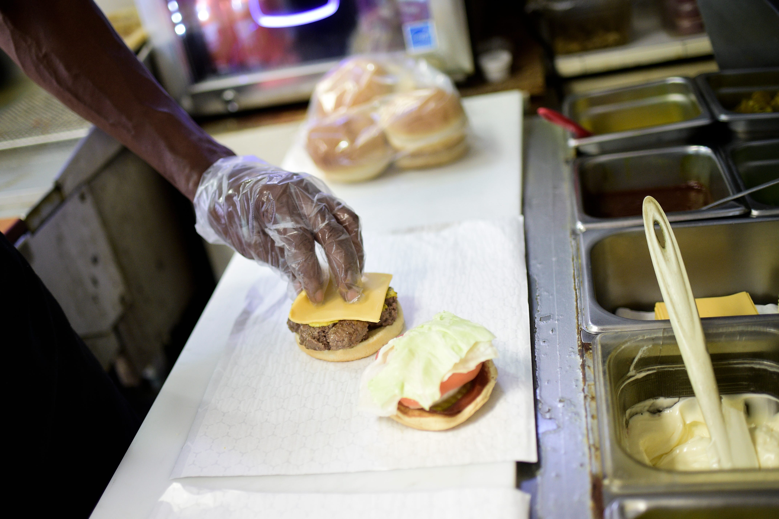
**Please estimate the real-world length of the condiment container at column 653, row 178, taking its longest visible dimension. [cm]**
17.3 cm

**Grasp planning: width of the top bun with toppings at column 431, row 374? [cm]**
11.3 cm

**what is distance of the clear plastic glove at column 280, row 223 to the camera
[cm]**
72.7 cm

